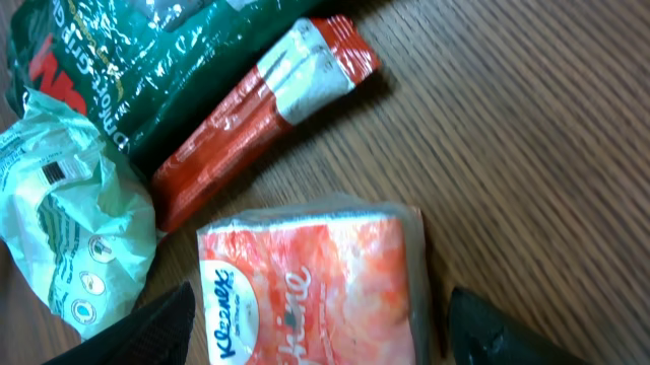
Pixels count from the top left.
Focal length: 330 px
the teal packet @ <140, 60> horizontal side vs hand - Left
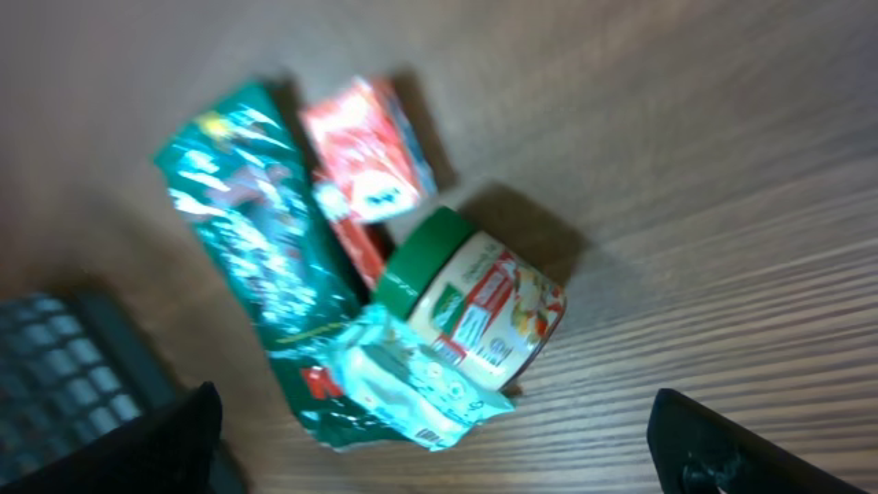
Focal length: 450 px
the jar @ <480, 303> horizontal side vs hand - Right
